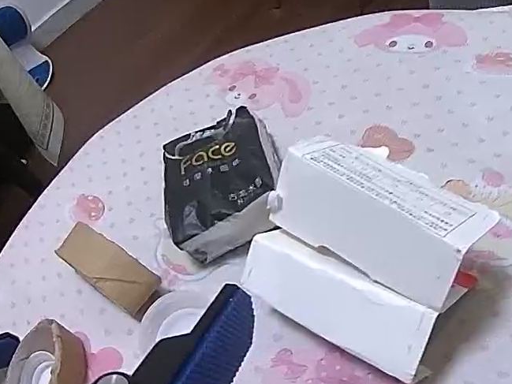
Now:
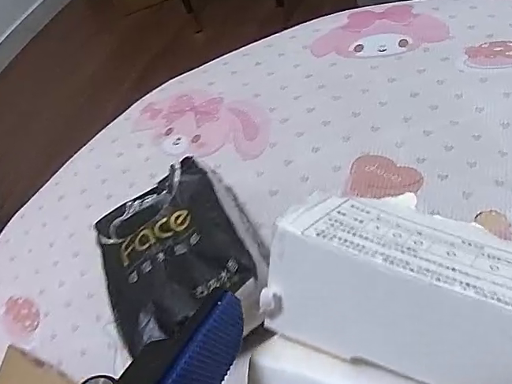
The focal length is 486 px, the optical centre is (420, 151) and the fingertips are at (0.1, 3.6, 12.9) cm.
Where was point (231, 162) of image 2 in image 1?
[276, 117]
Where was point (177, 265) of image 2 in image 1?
[220, 178]
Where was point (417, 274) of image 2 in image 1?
[365, 190]
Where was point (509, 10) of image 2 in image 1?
out of view
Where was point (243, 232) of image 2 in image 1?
[271, 162]
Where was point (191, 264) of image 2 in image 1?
[230, 178]
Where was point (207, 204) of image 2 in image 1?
[250, 140]
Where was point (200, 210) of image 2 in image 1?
[244, 144]
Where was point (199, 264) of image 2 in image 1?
[235, 178]
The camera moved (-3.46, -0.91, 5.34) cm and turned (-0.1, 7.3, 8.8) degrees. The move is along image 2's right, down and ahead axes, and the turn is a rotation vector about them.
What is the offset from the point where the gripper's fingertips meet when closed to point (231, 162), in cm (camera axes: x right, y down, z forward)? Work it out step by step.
In image 1: (276, 117)
Lens distortion: too large to triangulate
Depth by eye ~ 20.0 cm
Right of the camera ~ -8.2 cm
Down from the camera ~ 0.5 cm
Offset = (right, down, depth) - fingertips = (-8.2, 0.5, 20.0) - (0.1, 3.6, 12.9) = (-8.3, -3.1, 7.1) cm
Between the fingers? no
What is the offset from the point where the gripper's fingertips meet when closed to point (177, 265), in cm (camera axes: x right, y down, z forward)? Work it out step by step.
In image 1: (220, 178)
Lens distortion: too large to triangulate
Depth by eye ~ 13.8 cm
Right of the camera ~ -7.7 cm
Down from the camera ~ 3.6 cm
Offset = (right, down, depth) - fingertips = (-7.7, 3.6, 13.8) - (0.1, 3.6, 12.9) = (-7.8, 0.0, 0.9) cm
Between the fingers? no
